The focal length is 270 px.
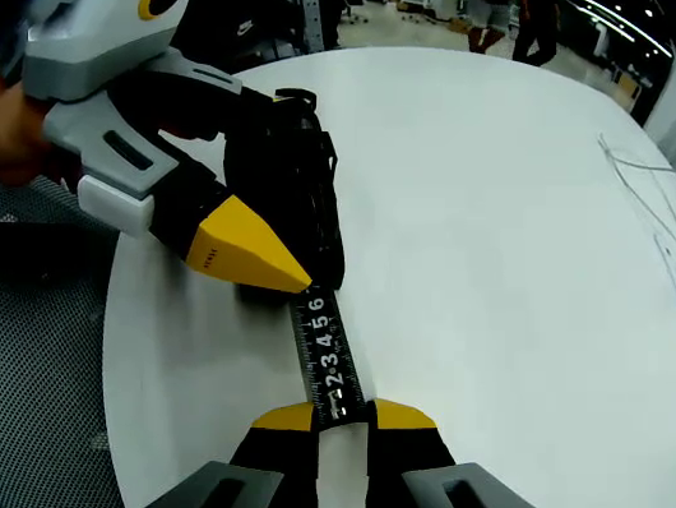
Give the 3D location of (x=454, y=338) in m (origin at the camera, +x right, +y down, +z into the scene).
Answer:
(0.063, 0.045, 0.131)

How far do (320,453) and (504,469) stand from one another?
0.335 ft

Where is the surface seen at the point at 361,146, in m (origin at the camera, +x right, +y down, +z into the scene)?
(0.019, -0.088, 0.209)

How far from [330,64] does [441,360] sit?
1.237 feet

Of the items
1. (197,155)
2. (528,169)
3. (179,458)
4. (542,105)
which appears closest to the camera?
(179,458)

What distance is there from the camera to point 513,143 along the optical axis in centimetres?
21.1

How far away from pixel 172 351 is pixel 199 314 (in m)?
0.03

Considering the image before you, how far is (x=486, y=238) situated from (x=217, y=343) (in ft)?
0.59

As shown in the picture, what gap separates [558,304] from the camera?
133 mm

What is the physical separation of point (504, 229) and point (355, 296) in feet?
0.38

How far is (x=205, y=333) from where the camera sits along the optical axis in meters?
0.14

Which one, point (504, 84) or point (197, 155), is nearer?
point (197, 155)

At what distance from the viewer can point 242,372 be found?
13.0 cm

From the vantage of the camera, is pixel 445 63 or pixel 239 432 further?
pixel 445 63

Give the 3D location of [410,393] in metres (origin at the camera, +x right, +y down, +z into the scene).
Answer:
(0.036, 0.070, 0.119)

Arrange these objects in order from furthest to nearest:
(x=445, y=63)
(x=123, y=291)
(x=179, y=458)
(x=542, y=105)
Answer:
(x=445, y=63), (x=542, y=105), (x=123, y=291), (x=179, y=458)

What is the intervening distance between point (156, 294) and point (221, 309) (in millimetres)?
58

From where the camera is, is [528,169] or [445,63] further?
[445,63]

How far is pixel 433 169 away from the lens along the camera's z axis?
0.19 meters

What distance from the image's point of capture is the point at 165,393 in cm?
12.3

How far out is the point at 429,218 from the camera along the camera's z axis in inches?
6.68

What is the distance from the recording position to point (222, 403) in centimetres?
12.1

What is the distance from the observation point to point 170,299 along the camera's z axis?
15.4cm
